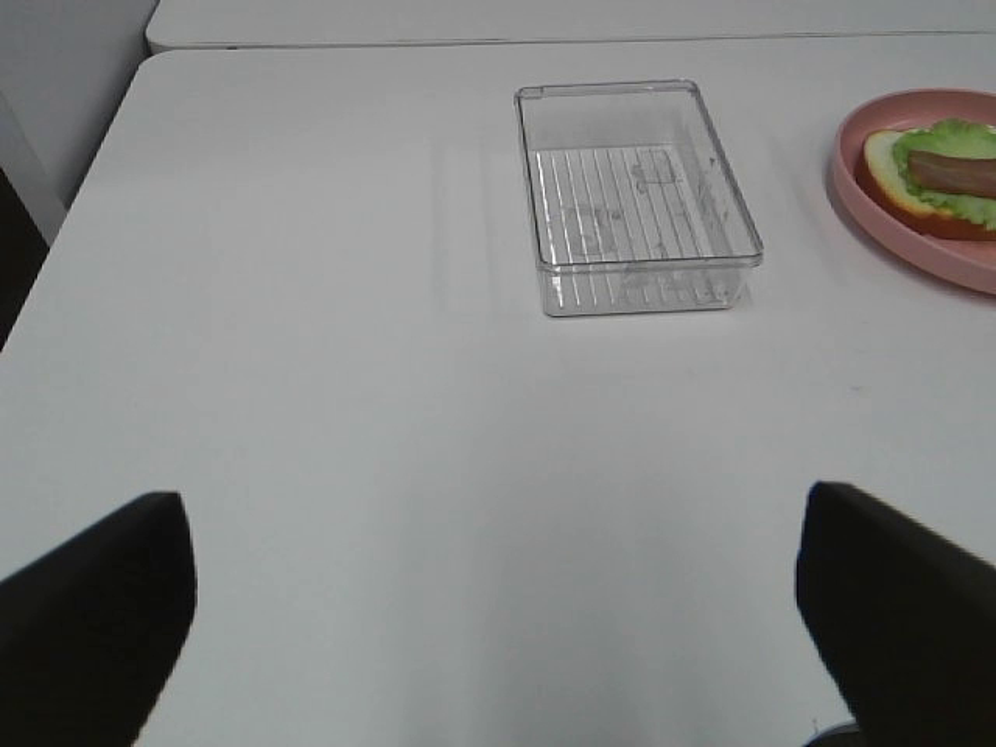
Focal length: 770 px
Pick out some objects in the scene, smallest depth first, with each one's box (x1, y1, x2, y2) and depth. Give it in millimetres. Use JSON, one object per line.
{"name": "pink plate", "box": [831, 89, 996, 294], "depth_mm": 477}
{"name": "sandwich", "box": [856, 118, 996, 241], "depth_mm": 521}

